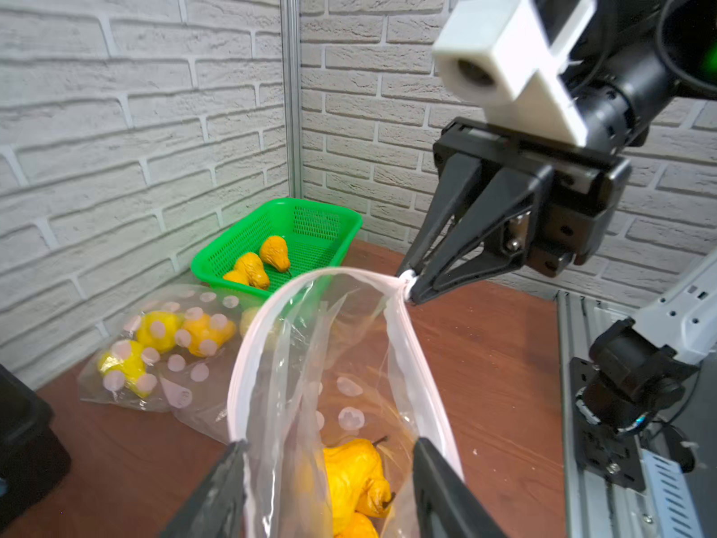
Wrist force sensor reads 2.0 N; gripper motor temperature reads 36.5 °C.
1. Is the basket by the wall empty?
No, it isn't empty.
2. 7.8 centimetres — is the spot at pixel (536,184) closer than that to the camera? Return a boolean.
False
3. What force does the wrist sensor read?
The wrist force sensor reads 2.0 N.
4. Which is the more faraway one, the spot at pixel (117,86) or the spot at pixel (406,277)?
The spot at pixel (117,86).
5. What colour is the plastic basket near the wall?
The basket is bright green.
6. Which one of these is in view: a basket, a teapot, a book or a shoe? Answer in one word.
Basket
